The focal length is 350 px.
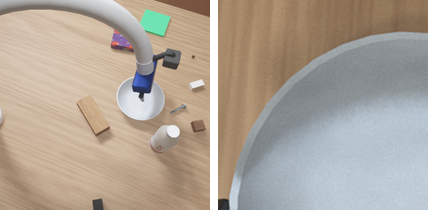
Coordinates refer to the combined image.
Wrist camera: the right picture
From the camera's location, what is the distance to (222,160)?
0.170 meters

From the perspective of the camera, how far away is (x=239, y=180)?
0.456 ft

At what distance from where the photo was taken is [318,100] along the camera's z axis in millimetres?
156

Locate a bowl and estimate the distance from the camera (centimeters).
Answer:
(394, 150), 17.0 centimeters

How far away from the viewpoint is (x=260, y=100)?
0.562 feet

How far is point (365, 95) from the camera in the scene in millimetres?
165

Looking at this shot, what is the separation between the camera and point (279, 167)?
0.156 m
